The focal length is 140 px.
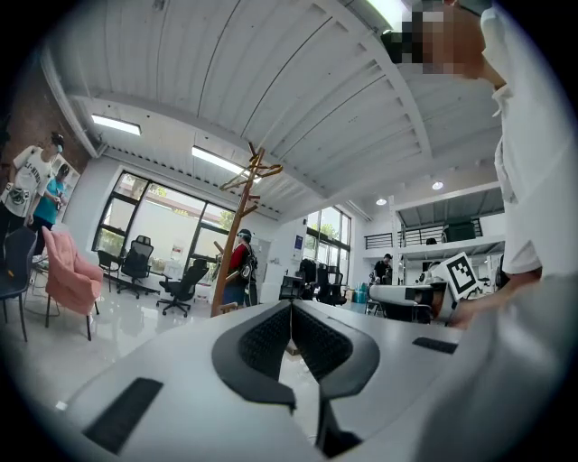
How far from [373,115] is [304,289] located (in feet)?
15.06

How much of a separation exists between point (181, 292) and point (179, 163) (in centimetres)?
274.1

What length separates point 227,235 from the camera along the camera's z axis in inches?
145.46

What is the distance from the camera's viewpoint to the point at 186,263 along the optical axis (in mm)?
2929

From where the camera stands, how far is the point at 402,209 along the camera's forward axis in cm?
109.5

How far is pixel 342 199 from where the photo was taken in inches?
100.54

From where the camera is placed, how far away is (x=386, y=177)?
1763mm

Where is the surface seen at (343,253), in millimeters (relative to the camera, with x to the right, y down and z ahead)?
(2721, 1062, 6333)

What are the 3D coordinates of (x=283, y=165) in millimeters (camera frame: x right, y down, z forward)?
(-82, -1129, 2188)

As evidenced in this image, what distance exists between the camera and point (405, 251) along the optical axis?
0.96 meters

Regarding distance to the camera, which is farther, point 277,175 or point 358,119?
point 277,175

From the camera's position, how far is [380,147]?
60.56 inches

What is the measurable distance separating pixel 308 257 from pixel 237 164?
159.22 inches

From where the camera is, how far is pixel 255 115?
1.43 m

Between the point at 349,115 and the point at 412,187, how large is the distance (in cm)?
626.4

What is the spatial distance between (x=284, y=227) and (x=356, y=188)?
2.69m

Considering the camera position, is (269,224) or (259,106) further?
(269,224)

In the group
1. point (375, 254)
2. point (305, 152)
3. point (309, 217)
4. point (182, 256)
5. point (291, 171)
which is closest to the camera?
point (305, 152)

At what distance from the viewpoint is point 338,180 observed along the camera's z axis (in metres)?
2.46

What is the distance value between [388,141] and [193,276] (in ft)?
11.88

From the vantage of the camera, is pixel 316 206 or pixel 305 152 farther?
pixel 316 206

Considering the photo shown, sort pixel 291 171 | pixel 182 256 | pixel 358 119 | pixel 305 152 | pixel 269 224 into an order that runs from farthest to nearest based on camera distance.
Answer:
1. pixel 269 224
2. pixel 182 256
3. pixel 291 171
4. pixel 305 152
5. pixel 358 119

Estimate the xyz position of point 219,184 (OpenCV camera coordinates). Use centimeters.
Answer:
(-174.0, -120.6, 317.3)
